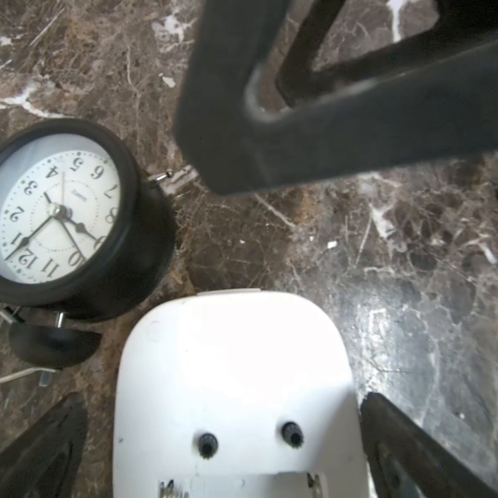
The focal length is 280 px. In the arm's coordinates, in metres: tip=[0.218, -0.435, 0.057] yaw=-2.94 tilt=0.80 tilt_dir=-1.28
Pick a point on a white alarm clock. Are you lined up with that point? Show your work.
White alarm clock: pixel (231, 366)
Where the gripper would land if it went straight down: (225, 404)
Gap right in the image ≈ 0.002 m
Gap up in the image ≈ 0.012 m
Image right, in the arm's axes = (cos(yaw), sin(yaw)) = (cos(-2.94), sin(-2.94)) = (-0.980, -0.200)
Image up, in the arm's axes = (-sin(yaw), cos(yaw)) = (0.200, -0.980)
Move = gap right · image right + gap up · image up = 0.002 · (-0.980, -0.200) + 0.012 · (0.200, -0.980) = (0.000, -0.012) m
New position = tip + move = (0.218, -0.435) + (0.000, -0.012) = (0.218, -0.447) m
Length of the move = √(0.000² + (-0.012)²) = 0.012 m
Lined up (within 0.02 m)? 0.012 < 0.02, so yes
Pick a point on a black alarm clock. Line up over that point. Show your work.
Black alarm clock: pixel (54, 216)
Where the gripper would land if it went straight down: (225, 404)
Gap right in the image ≈ -0.076 m
Gap up in the image ≈ 0.071 m
Image right, in the arm's axes = (cos(yaw), sin(yaw)) = (cos(-2.94), sin(-2.94)) = (-0.980, -0.200)
Image up, in the arm's axes = (-sin(yaw), cos(yaw)) = (0.200, -0.980)
Move = gap right · image right + gap up · image up = -0.076 · (-0.980, -0.200) + 0.071 · (0.200, -0.980) = (0.089, -0.054) m
New position = tip + move = (0.218, -0.435) + (0.089, -0.054) = (0.307, -0.489) m
Length of the move = √(0.089² + (-0.054)²) = 0.104 m
Lined up before moving (within 0.02 m)? 0.104 ≥ 0.02, so no
